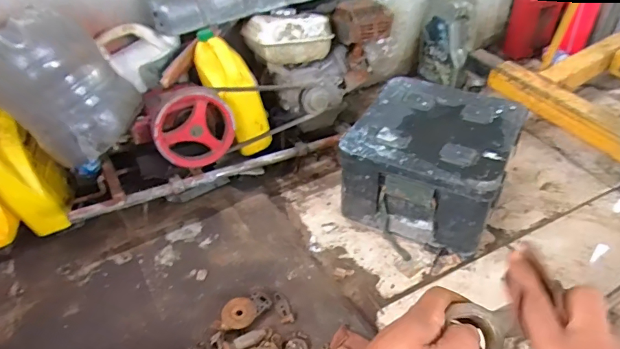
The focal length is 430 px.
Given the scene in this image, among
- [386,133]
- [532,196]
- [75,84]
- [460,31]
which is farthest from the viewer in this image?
[460,31]

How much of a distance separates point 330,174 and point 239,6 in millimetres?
480

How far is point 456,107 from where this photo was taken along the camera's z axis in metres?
1.05

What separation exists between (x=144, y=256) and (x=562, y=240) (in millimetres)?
985

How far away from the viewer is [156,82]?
3.624 feet

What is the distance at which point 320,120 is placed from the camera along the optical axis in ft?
3.89

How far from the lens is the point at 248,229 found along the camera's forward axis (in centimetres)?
106.4

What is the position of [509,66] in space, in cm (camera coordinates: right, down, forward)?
(58.0, -30.7, 124.8)

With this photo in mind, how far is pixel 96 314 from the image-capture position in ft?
3.00

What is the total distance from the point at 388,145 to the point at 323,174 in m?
0.31

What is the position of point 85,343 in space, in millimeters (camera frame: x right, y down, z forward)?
(-443, 336, 860)

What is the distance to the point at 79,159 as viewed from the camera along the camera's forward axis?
101.8 cm

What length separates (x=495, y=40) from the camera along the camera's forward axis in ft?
5.14

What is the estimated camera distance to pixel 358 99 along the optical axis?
4.864 ft

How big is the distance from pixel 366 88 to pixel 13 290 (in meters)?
1.12

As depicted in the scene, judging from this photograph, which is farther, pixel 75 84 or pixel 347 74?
pixel 347 74

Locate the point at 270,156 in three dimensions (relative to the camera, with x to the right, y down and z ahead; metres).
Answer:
(-0.101, -0.044, 1.149)

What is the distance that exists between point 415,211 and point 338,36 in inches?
18.35

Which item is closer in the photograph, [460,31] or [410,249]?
[410,249]

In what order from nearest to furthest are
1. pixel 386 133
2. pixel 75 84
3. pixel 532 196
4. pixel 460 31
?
pixel 75 84 → pixel 386 133 → pixel 532 196 → pixel 460 31

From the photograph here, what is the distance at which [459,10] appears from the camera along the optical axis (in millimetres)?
1276

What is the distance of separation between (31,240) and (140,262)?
260 mm

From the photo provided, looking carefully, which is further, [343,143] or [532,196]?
[532,196]
